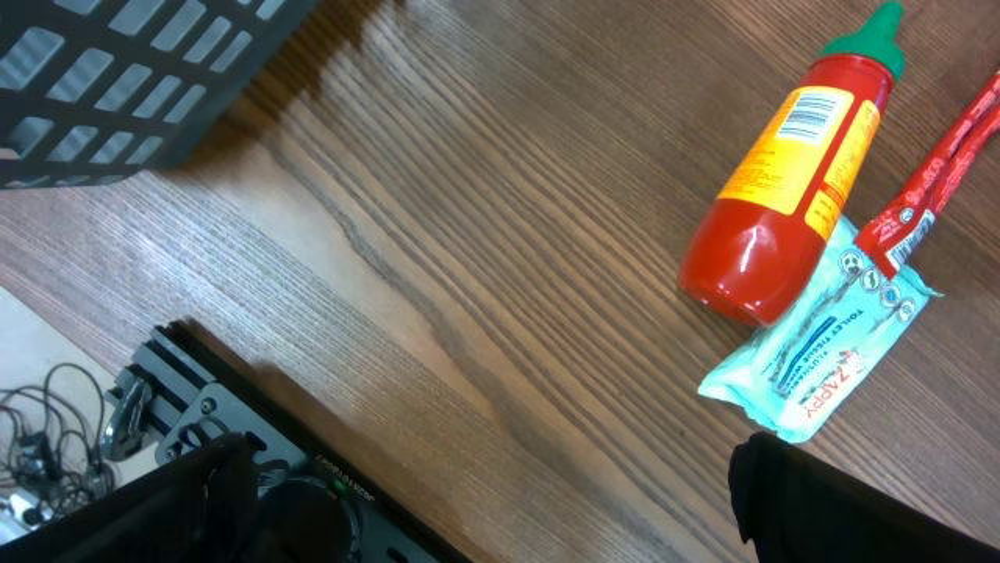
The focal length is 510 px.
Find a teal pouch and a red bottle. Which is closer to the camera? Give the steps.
Teal pouch: pixel (792, 372), depth ~ 28.1 cm
Red bottle: pixel (766, 229), depth ~ 24.7 cm
Depths: 24.7 < 28.1
Answer: red bottle
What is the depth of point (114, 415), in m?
0.31
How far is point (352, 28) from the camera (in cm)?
30.4
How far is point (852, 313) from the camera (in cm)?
27.4
